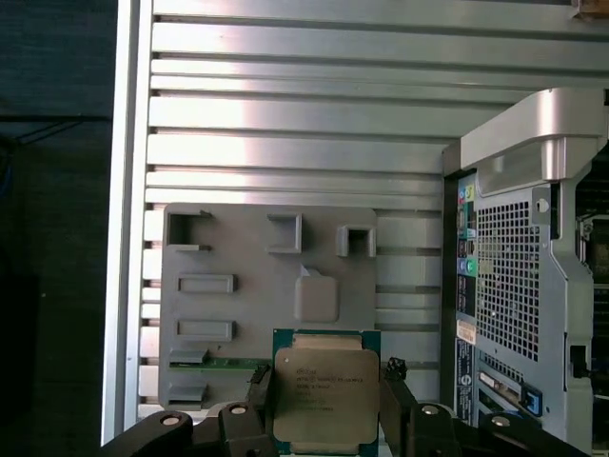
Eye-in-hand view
distance from camera to pixel (98, 203)? I need it in cm. Just the number.
121.2
If I'm looking through this camera, how far away is pixel (453, 111)? I need it in cm. Just the number.
40.0
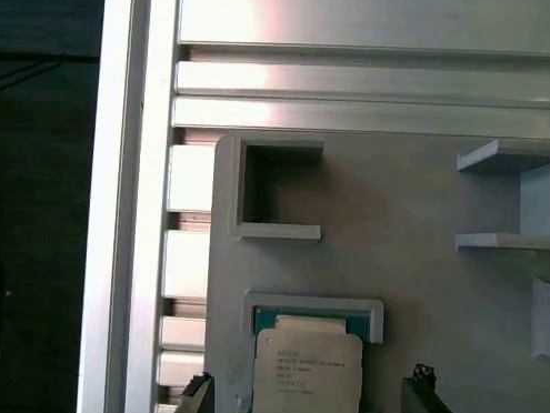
distance from camera to pixel (399, 350)? I need it in cm. Just the number.
18.8
If I'm looking through this camera, how far away is pixel (547, 126)? I need it in cm. Just the number.
19.6
